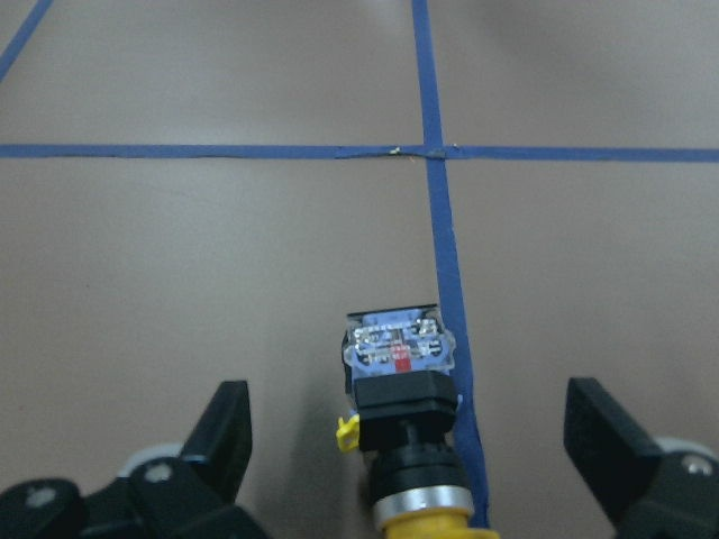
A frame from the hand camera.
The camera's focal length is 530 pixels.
The distance between the lens and the toppled button @ (402, 389) is 16 cm.
